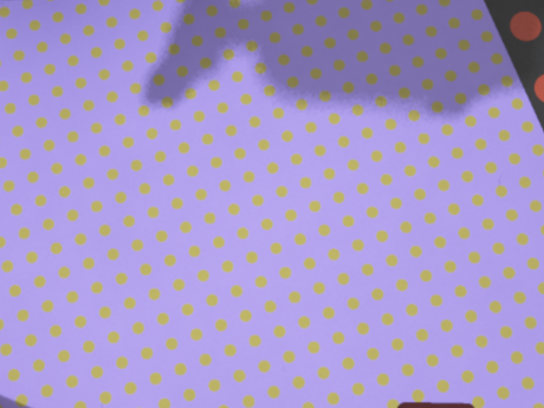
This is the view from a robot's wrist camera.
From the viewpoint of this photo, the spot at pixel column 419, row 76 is 18.2 centimetres away.
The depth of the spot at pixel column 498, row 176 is 17.8 centimetres.
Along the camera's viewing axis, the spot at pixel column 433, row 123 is 18.0 centimetres out.
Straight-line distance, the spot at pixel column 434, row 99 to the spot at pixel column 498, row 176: 3.2 centimetres.
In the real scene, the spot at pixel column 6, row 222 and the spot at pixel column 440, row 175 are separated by 14.0 centimetres, point to point.
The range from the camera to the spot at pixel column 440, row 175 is 17.7 centimetres.
